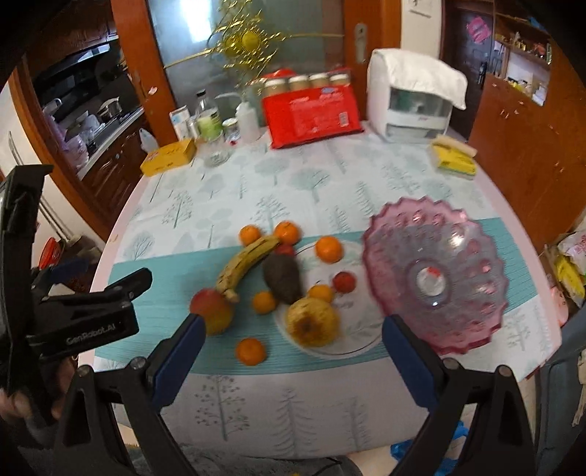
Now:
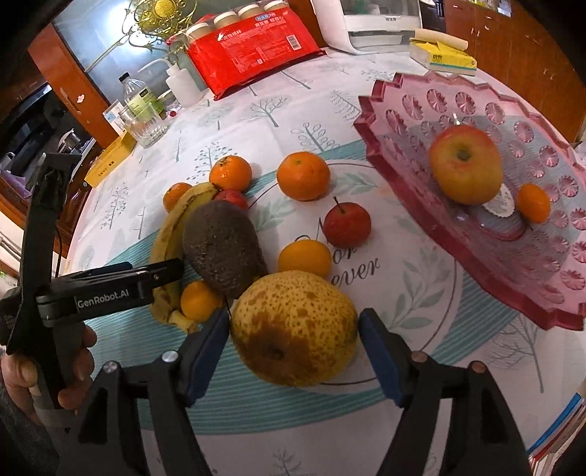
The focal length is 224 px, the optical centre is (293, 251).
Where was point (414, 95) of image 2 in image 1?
[405, 213]
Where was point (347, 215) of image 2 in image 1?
[345, 278]
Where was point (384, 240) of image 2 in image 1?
[359, 293]
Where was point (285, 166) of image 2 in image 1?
[320, 242]
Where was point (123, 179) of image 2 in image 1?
[185, 188]
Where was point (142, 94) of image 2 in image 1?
[212, 116]
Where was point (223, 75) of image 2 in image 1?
[285, 133]
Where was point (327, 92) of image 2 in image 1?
[355, 181]
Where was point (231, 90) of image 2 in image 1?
[287, 146]
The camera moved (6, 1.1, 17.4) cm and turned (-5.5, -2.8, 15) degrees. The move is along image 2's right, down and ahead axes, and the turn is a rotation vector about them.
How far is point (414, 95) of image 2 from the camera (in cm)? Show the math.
Match in image 1: (405, 213)
Lens distortion: too large to triangulate
Depth by eye: about 16.1 cm
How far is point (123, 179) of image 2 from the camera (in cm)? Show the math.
Match in image 1: (185, 188)
Lens distortion: too large to triangulate
Depth by eye: about 36.2 cm
